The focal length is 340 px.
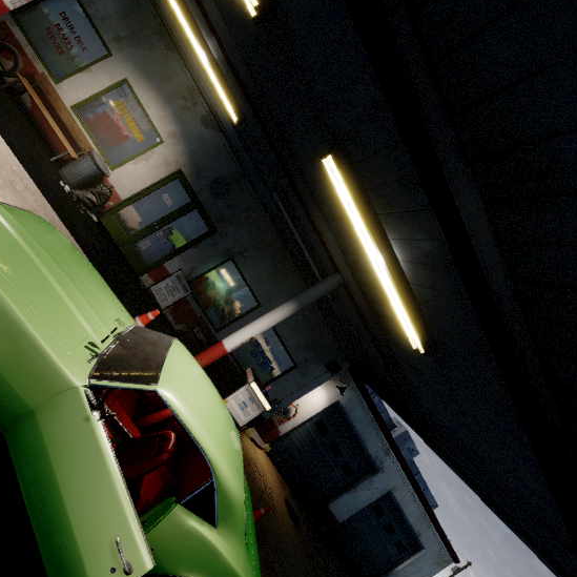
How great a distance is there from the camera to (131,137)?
342 inches

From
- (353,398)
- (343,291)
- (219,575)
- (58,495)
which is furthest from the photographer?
(353,398)

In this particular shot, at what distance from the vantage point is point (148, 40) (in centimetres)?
836

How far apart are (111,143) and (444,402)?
959 centimetres

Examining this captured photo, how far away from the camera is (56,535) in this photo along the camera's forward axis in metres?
2.26

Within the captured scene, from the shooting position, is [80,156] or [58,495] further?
[80,156]

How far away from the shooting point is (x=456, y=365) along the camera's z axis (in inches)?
174

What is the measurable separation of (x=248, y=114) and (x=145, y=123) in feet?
11.6

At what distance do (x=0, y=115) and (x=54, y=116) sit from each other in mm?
1857

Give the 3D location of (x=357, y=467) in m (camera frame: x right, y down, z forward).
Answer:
(2.66, 6.87, 13.02)

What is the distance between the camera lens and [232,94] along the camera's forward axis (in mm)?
7099

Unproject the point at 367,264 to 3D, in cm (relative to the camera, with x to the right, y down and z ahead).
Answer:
(124, -38, 537)

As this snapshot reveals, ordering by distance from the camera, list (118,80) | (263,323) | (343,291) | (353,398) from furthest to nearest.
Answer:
(353,398) → (118,80) → (343,291) → (263,323)

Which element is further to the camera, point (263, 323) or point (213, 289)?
point (213, 289)

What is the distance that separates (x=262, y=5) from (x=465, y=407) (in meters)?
5.69

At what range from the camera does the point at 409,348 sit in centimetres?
574

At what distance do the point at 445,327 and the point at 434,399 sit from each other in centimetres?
250

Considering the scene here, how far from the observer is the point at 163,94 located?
8.62 meters

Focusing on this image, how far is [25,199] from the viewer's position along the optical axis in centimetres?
517

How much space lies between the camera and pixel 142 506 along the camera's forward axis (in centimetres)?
316

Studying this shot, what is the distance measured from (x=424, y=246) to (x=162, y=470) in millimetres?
3809

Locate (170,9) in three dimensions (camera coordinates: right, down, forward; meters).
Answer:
(-2.87, -6.77, 8.10)
